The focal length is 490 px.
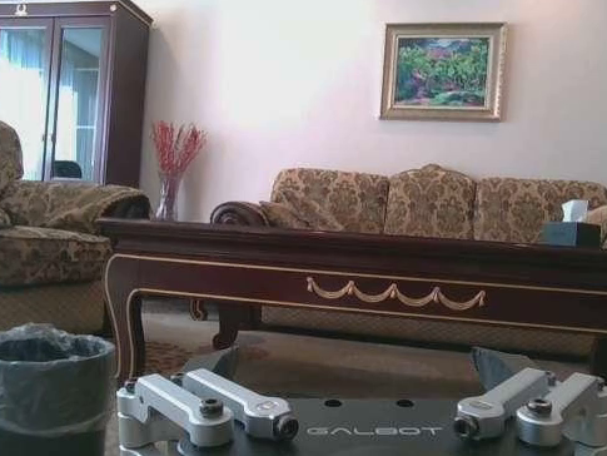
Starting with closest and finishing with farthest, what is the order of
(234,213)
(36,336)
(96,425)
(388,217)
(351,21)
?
(96,425) → (36,336) → (234,213) → (388,217) → (351,21)

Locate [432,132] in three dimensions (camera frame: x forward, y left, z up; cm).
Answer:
(319.4, -85.1, 63.1)

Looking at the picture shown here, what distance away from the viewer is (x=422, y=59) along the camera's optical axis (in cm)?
321.9

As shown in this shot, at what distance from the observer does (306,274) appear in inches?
49.56

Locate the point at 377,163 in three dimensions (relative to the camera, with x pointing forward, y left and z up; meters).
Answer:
(3.271, -0.498, 0.432)

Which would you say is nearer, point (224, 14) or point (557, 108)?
point (557, 108)

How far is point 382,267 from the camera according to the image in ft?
3.972

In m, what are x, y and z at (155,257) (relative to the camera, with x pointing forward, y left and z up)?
(1.370, 0.404, -0.081)

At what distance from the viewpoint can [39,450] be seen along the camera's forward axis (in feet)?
2.517

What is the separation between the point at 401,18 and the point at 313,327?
7.162 feet

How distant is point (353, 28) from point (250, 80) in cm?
79.9

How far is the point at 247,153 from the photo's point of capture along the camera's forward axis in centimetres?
349.7

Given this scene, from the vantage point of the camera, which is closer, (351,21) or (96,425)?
(96,425)

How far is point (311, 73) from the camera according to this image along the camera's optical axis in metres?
3.416

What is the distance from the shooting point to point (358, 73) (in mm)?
3332

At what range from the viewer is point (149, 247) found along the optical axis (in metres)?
1.376

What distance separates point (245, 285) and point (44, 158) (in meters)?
2.762

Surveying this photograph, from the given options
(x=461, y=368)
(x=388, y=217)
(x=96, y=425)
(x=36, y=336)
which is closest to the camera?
(x=96, y=425)

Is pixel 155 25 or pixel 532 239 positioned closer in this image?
pixel 532 239

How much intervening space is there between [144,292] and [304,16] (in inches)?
105.86

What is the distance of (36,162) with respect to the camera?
3486mm

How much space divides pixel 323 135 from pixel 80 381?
2761 mm

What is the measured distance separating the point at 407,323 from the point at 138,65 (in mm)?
2680
